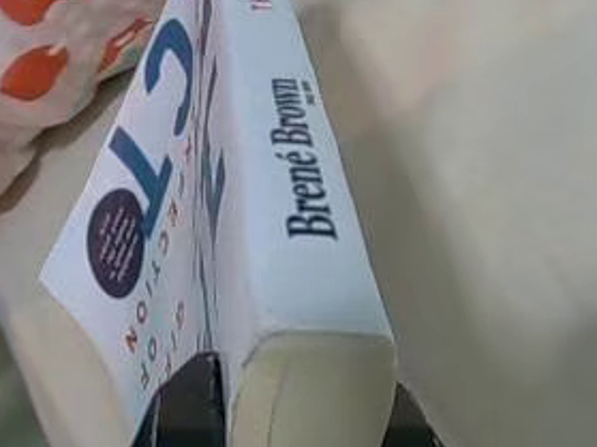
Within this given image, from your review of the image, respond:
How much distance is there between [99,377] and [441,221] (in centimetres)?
12.7

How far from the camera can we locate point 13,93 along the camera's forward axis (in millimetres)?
337

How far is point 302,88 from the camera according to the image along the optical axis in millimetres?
115

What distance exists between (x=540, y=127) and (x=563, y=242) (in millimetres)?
40

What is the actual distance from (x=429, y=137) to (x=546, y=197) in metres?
0.046

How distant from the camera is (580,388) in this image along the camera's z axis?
0.205 meters

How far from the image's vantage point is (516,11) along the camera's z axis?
11.38 inches

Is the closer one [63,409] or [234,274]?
[234,274]

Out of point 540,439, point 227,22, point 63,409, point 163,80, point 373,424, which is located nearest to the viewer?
point 373,424

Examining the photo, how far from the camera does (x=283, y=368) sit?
7.3cm

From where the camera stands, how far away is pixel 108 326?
271mm

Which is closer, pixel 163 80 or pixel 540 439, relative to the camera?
pixel 540 439

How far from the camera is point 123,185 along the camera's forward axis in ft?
0.883

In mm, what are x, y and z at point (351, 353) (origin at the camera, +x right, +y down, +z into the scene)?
(4, 11, 73)

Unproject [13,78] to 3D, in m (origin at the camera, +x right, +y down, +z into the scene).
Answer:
(-0.111, -0.057, 0.334)

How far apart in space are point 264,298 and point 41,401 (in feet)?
0.854

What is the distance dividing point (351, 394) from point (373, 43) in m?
0.250

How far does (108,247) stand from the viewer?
0.895 ft

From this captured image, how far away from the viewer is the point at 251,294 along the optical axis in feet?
0.249

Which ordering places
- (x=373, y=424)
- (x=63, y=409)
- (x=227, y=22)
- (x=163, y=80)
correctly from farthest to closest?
(x=63, y=409)
(x=163, y=80)
(x=227, y=22)
(x=373, y=424)

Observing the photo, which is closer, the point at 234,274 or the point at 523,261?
the point at 234,274

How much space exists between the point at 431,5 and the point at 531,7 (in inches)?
1.42

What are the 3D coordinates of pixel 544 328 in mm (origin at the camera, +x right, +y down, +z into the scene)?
(58, 25, 217)
